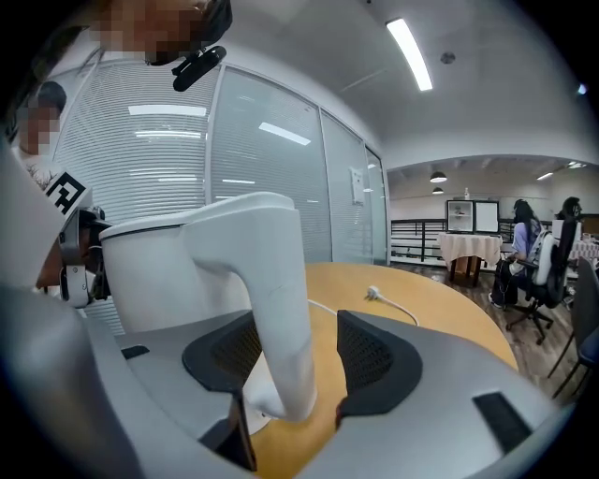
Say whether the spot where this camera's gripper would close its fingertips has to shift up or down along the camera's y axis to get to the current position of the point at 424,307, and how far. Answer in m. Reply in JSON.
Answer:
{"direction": "down", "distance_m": 0.123}

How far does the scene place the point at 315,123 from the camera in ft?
4.023

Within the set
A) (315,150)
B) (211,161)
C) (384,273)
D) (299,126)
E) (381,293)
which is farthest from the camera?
(315,150)

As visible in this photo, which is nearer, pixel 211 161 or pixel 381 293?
pixel 381 293

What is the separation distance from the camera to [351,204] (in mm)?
1671

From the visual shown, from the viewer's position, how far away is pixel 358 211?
71.03 inches

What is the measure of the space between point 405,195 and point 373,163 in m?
2.584

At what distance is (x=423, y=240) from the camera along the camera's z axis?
7.657 ft

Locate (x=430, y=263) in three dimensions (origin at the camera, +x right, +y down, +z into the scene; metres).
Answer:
(2.567, 0.460, 2.207)

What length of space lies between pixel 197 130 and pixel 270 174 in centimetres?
56.4

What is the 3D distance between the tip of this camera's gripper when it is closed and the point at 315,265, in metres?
0.714

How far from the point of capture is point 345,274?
61.6 cm

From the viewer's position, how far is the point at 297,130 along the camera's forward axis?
1.081 meters

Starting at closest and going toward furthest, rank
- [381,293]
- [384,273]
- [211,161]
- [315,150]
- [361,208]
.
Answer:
[381,293] < [384,273] < [211,161] < [315,150] < [361,208]

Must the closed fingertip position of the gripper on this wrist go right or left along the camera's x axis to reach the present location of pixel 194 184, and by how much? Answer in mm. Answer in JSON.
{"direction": "left", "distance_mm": 590}

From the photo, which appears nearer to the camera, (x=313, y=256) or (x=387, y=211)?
(x=313, y=256)

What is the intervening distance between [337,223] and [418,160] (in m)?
2.412

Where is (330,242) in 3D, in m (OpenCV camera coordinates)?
(0.308, 0.026, 1.427)

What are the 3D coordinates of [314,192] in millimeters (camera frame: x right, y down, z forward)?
(119, -437, 1239)

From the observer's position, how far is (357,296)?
413 millimetres

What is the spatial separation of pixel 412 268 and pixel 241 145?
322.4 centimetres

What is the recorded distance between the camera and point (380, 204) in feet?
7.973

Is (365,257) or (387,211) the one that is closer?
(365,257)

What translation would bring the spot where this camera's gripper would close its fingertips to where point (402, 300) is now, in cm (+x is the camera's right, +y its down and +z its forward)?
(29.8, 12.0, 22.7)

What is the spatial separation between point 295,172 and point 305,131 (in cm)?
48.9

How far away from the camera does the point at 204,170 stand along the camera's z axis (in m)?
0.675

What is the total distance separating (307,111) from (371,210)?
1646 millimetres
